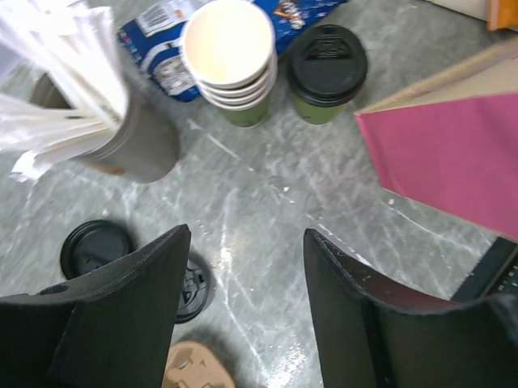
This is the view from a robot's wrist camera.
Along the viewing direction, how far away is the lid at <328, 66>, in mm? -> 332 mm
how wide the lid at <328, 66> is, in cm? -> 8.2 cm
